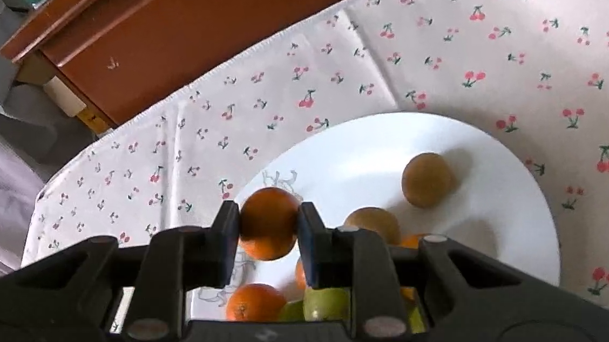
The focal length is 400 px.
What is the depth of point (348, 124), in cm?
25.3
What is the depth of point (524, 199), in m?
0.160
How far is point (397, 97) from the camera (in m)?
0.264
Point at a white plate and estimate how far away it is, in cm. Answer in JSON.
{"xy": [350, 166], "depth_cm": 24.1}
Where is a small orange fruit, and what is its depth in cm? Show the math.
Position in the image: (269, 212)
Endpoints: (264, 260), (271, 187)
Size in the image = √((271 − 264)² + (260 − 187)²) = 73 px
True size ≈ 2.6 cm
Depth = focal length × true size / size in the image = 400 × 2.6 / 73 = 14.2 cm
